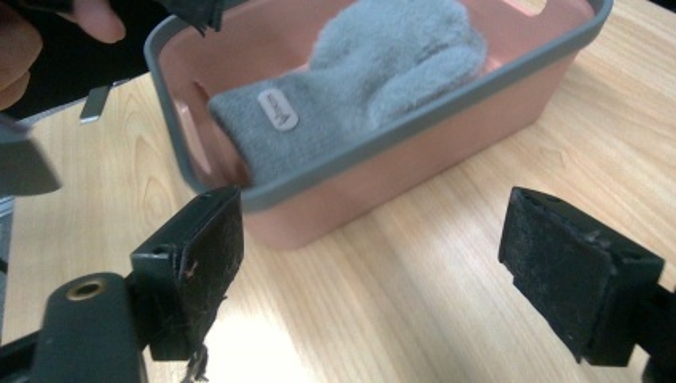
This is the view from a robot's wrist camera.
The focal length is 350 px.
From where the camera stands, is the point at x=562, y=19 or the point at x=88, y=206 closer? the point at x=562, y=19
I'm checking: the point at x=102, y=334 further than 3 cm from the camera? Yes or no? yes
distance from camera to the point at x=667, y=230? 21.4 cm
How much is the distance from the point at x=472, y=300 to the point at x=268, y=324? 12.7 cm
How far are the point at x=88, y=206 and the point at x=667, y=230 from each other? 42.0 cm
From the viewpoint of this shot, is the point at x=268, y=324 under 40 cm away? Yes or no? yes
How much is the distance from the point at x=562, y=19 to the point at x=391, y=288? 21.4 cm
